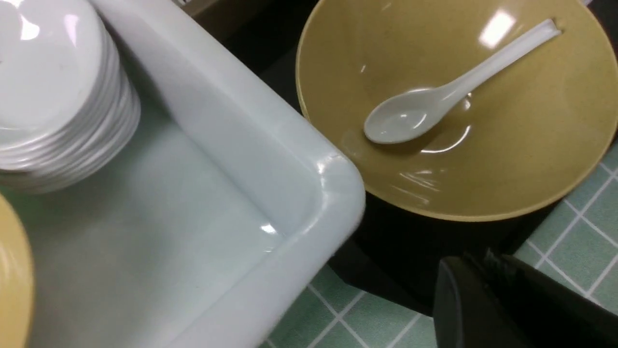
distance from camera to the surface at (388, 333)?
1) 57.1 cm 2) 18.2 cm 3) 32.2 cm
3) 32.2 cm
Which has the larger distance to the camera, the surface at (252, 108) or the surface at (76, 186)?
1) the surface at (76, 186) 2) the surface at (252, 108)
1) the surface at (76, 186)
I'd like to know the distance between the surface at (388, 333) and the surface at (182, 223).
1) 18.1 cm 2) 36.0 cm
1) 18.1 cm
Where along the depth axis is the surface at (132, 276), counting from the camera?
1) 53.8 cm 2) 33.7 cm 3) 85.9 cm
2) 33.7 cm
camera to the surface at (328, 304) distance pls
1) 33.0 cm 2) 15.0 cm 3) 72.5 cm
1) 33.0 cm
